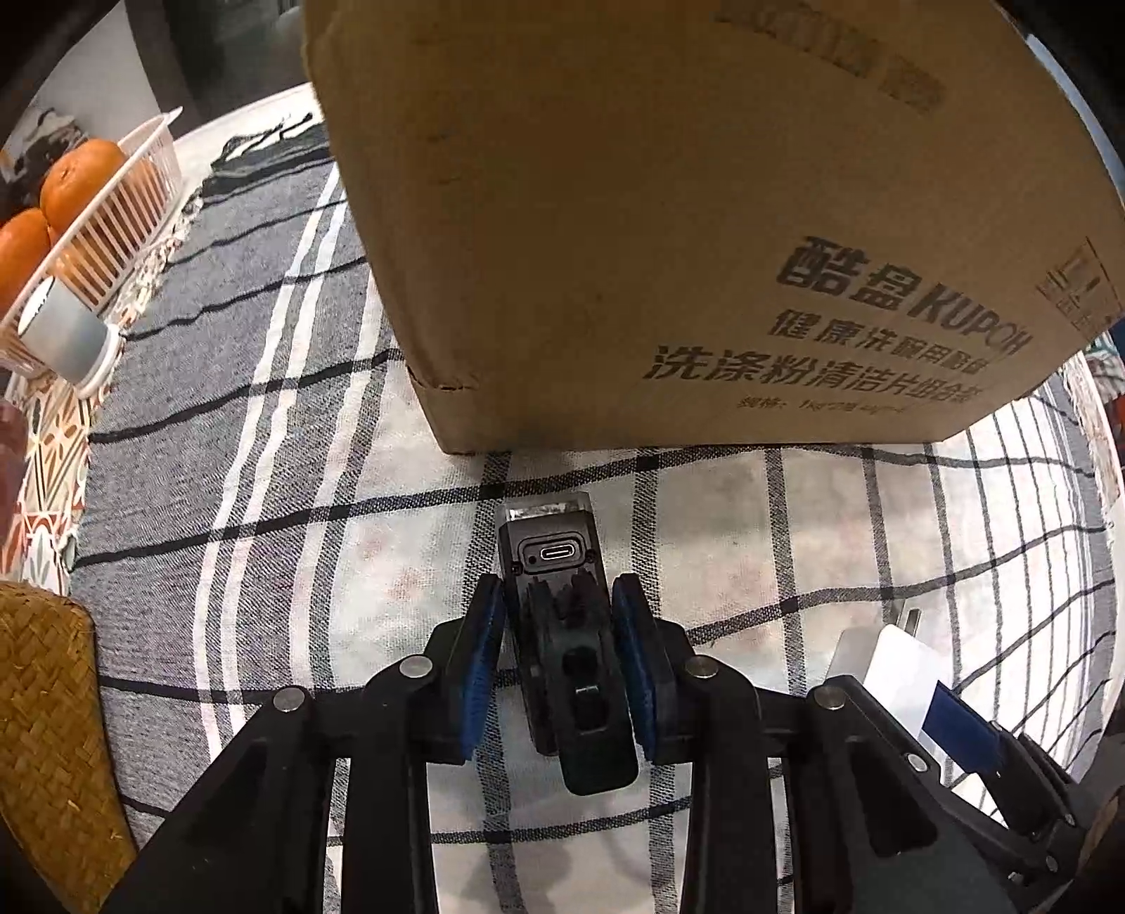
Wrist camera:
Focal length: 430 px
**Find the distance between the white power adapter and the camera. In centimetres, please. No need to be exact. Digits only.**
10

